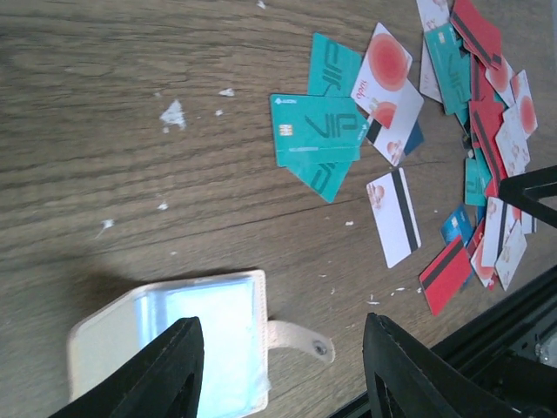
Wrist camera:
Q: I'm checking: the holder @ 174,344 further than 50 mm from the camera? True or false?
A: true
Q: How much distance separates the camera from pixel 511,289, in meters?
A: Looks like 0.460 m.
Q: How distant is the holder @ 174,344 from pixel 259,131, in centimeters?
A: approx 19.8 cm
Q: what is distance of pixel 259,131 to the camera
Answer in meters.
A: Estimated at 0.251 m.
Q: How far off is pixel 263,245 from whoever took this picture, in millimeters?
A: 253 mm or so.
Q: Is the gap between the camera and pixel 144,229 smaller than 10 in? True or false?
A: true
